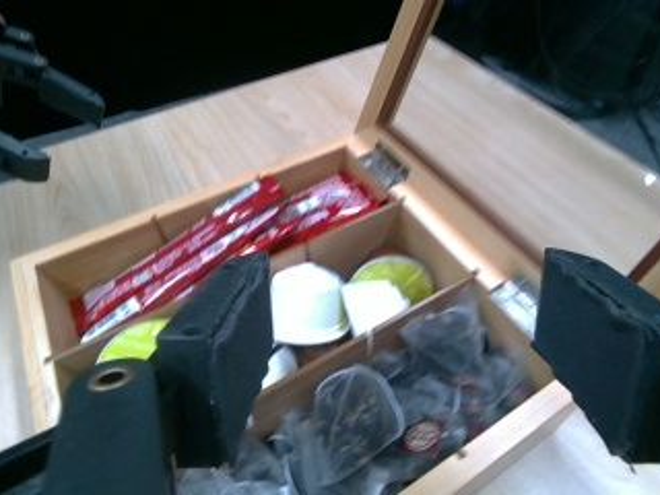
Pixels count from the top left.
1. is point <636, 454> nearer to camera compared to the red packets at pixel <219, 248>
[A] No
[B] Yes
[B] Yes
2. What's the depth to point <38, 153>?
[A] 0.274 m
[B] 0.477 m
[A] 0.274 m
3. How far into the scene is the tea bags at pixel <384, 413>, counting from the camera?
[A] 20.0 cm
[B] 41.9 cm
[A] 20.0 cm
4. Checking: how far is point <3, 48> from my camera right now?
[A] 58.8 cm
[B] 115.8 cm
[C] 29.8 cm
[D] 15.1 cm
[C] 29.8 cm
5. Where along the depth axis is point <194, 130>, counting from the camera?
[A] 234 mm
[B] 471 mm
[B] 471 mm
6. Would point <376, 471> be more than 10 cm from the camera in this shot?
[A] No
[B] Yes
[B] Yes
